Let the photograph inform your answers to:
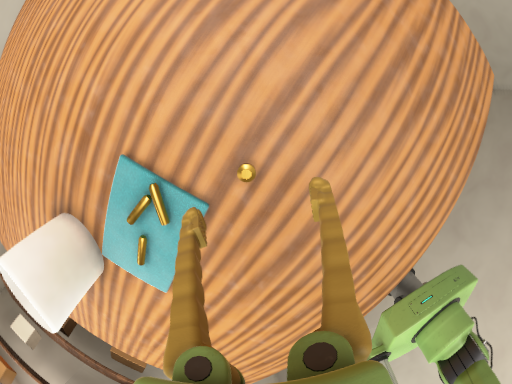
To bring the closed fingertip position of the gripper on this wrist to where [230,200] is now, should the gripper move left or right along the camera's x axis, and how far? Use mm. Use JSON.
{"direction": "left", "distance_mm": 38}

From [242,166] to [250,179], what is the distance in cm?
2.1

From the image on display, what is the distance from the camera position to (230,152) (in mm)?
266

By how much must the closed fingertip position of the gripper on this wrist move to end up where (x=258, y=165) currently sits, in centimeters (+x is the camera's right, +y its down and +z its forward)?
(0.4, -4.9, 10.0)

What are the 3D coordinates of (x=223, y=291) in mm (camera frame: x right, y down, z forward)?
(-65, 200, 352)

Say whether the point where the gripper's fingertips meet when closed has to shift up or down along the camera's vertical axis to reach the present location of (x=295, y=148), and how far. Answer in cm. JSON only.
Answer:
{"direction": "up", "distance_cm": 7.3}

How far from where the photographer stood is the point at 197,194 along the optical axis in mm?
284

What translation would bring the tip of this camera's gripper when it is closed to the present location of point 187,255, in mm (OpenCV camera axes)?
(-40, 26, -68)

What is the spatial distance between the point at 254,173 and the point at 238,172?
0.072 feet

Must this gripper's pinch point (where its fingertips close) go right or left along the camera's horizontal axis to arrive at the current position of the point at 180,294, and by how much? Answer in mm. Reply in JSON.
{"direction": "left", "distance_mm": 34}

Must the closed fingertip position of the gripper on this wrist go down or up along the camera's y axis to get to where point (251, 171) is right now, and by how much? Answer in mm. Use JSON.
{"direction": "up", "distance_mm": 39}

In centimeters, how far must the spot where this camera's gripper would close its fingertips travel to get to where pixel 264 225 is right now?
13.8

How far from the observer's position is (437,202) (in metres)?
0.304

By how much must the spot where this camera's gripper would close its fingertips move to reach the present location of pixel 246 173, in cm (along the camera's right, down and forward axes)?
(-1.3, -3.6, 9.0)

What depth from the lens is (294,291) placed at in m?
0.357

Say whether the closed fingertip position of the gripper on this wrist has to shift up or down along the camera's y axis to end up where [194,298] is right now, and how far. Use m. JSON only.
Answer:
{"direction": "down", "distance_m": 0.035}

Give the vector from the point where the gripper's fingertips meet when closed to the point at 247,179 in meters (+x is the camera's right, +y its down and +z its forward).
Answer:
(-0.011, -0.029, 0.095)

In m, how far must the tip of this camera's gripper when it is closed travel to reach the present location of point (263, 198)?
0.116

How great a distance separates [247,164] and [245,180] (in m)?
0.023

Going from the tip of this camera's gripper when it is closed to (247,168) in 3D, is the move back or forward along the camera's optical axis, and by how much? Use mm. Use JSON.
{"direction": "forward", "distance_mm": 90}
